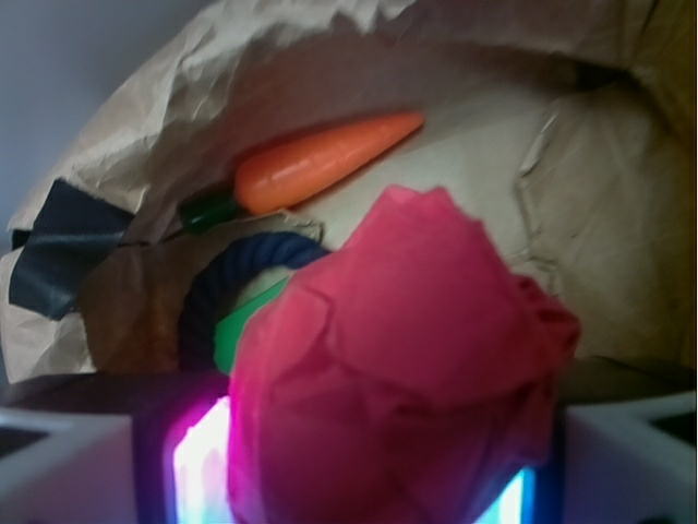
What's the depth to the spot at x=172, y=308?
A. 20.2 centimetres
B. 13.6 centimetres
A.
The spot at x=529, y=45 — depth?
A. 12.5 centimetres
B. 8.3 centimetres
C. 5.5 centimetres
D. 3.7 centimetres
A.
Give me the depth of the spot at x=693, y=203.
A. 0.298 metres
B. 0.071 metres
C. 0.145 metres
C.
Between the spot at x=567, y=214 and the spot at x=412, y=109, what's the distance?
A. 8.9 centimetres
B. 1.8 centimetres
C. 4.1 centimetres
A.
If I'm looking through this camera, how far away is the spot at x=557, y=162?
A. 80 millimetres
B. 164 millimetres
B.
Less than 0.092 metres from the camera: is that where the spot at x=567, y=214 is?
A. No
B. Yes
A.
